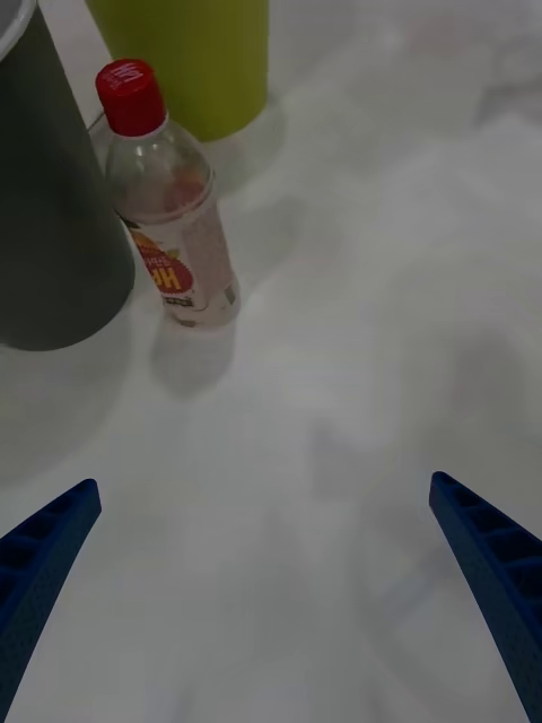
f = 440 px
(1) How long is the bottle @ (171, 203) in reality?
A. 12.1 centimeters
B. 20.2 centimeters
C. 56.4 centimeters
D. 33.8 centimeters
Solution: B
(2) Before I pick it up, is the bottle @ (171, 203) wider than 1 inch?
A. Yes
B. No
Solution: A
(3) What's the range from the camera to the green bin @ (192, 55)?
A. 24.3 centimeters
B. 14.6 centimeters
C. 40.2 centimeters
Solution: C
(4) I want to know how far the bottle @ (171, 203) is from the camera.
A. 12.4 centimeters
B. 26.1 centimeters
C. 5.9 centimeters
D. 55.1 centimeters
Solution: B
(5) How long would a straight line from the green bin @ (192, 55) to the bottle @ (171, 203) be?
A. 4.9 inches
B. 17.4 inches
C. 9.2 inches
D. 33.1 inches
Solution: C
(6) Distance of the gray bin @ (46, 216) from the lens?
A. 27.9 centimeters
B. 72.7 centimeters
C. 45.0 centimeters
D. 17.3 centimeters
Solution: A
